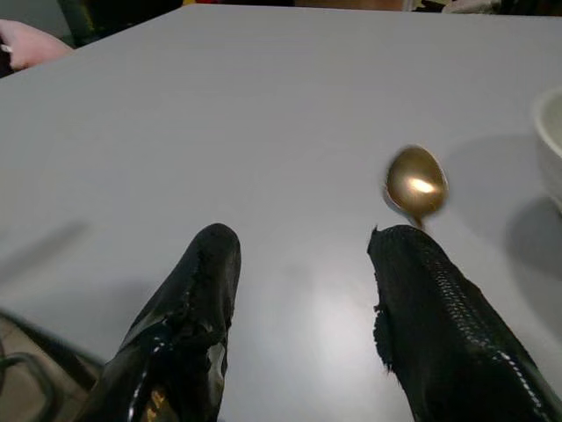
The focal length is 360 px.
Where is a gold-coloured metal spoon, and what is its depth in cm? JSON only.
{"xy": [416, 182], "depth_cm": 22.5}
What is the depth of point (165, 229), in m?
0.221
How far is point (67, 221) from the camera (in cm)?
23.3
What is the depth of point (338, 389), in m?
0.143
